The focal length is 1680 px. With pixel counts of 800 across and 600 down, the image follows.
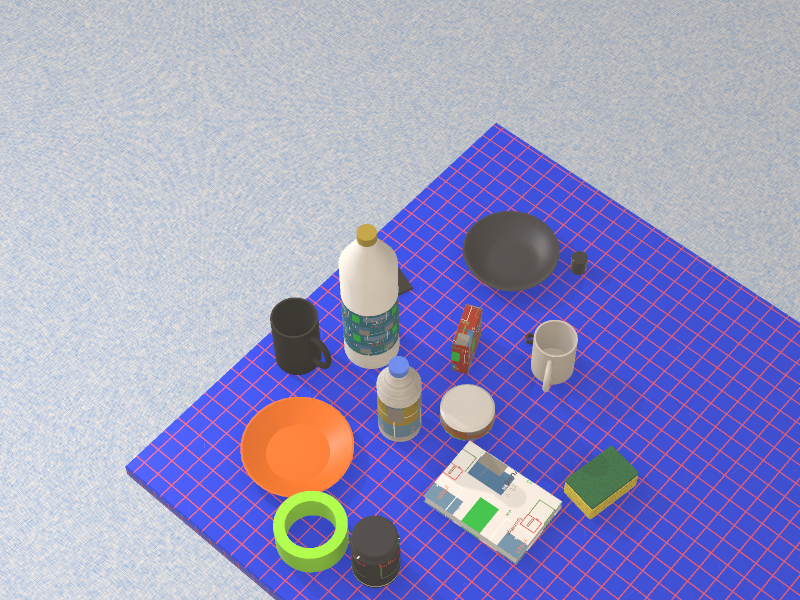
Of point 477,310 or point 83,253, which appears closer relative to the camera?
point 477,310

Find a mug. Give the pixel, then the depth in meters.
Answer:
[553,352], 2.668 meters

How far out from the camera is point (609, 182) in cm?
386.7

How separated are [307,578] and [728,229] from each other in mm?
1689

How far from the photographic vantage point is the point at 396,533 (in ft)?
7.830

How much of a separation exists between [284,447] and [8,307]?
1.326 meters

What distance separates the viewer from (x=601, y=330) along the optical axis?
2.695 meters

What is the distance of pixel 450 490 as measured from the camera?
251.8 centimetres

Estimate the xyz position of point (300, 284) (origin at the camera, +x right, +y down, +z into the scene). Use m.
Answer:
(-0.221, -0.034, 3.722)

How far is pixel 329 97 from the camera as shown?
158.06 inches

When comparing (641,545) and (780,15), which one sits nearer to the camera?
(641,545)

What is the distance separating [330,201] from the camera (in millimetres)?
3846

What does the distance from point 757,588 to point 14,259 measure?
1.979 m

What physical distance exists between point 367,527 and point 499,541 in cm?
21.1

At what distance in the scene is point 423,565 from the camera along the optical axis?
8.118 feet

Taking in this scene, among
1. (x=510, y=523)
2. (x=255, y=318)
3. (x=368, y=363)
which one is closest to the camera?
(x=510, y=523)

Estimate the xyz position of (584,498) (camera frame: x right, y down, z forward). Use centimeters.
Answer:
(27.3, 29.4, 248.7)

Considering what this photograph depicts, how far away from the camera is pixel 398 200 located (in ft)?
12.616
